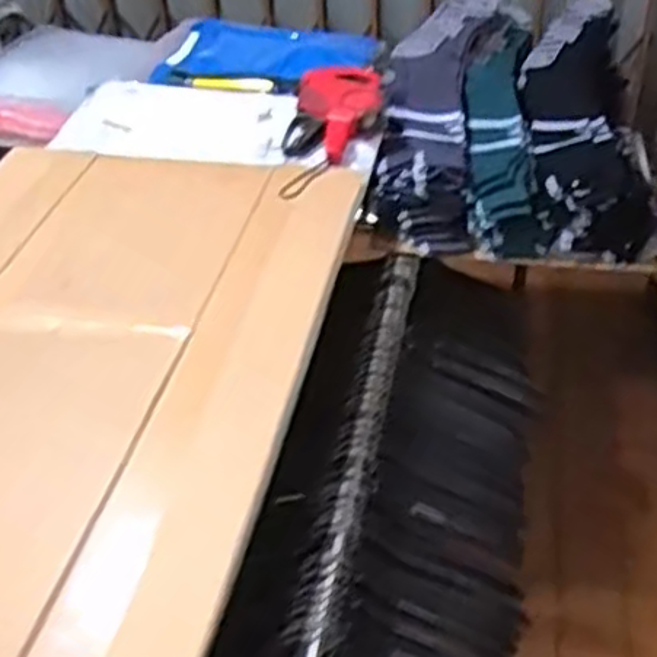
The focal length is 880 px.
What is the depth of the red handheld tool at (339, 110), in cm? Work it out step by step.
Edges: (285, 154), (380, 74)
Actual size across the view: about 18.4 cm
Size in the image = sqrt((380 - 285)^2 + (154 - 74)^2) = 124 px
Distance from the camera = focal length * actual size / size in the image = 880 * 18.4 / 124 = 130.6 cm
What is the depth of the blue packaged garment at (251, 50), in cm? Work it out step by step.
Edges: (175, 50), (377, 62)
Actual size across the view: about 35.0 cm
Size in the image = sqrt((377 - 175)^2 + (62 - 50)^2) = 202 px
Distance from the camera = focal length * actual size / size in the image = 880 * 35.0 / 202 = 152.5 cm
